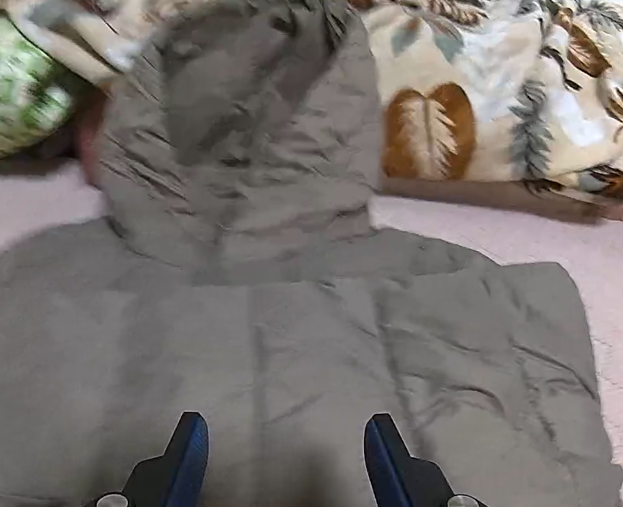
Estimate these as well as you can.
Q: Can you tell me which is farther away, point 169,23 or point 398,47?
A: Point 398,47
Q: Can you tell me which is farther away, point 88,30 or point 505,407?
A: Point 88,30
Q: Can you tell me which is farther away, point 373,126 or point 224,165?
A: Point 224,165
Q: what is distance of point 173,198 to the camera
A: 35.4cm
